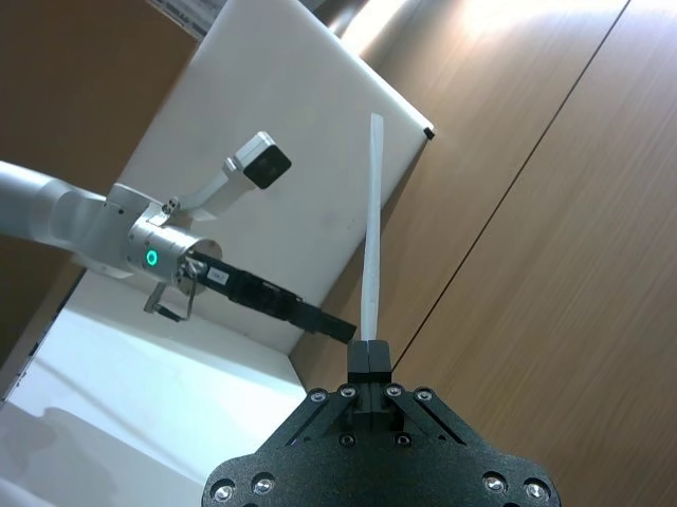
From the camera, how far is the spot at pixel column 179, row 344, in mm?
728
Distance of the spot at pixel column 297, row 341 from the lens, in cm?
96.8
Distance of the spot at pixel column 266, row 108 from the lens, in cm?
82.8
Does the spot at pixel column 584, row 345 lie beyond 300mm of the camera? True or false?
true
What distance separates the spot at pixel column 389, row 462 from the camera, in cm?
10.4
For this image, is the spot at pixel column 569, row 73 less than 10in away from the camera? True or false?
false
